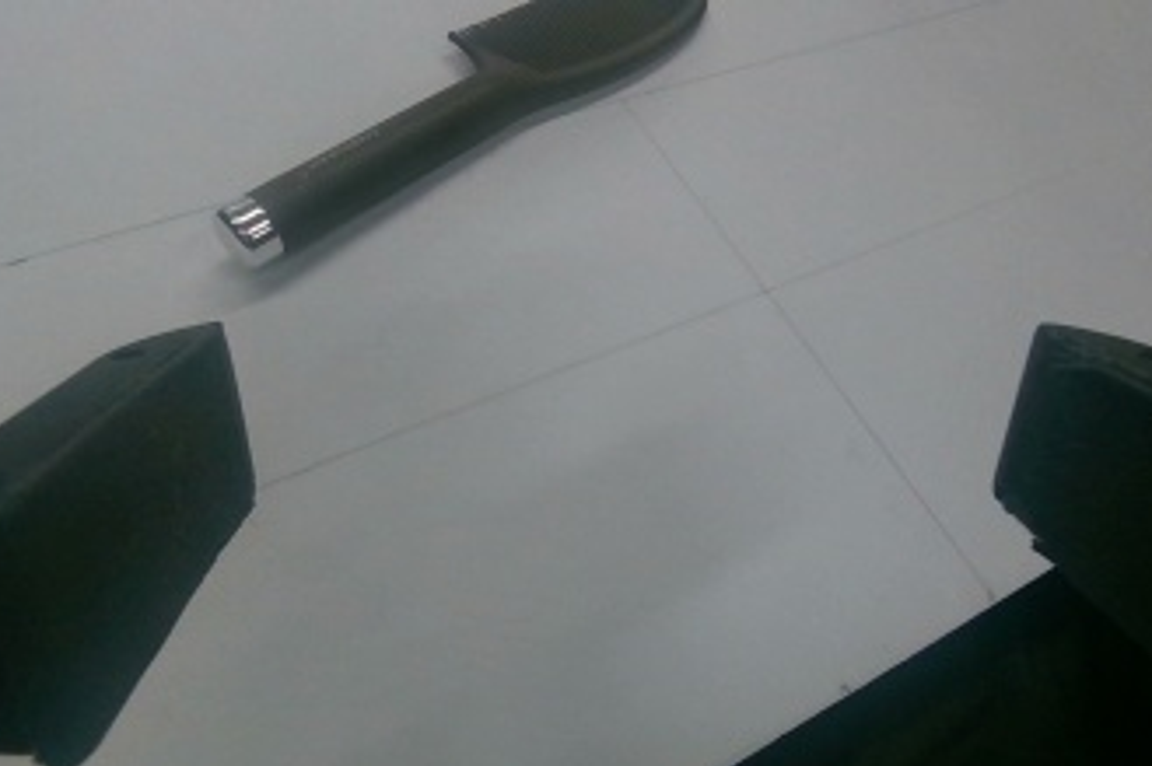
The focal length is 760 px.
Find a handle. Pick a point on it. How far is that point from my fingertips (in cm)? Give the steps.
Where the fingertips would meet: pixel (608, 387), depth ~ 10.8 cm
Handle: pixel (330, 190), depth ~ 21.7 cm
Ahead = object depth - fingertip depth = 21.7 - 10.8 = 10.9 cm
Right of the fingertips ~ -7.4 cm
Down from the fingertips ~ -6.1 cm
Straight-line distance = sqrt(ahead**2 + right**2 + down**2) = sqrt(10.9**2 + (-7.4)**2 + (-6.1)**2) = 14.5 cm
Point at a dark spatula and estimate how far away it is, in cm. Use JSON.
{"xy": [554, 47], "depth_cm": 26.9}
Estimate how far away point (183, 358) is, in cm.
7.5
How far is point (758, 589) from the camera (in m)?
0.191
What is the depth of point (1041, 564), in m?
0.204
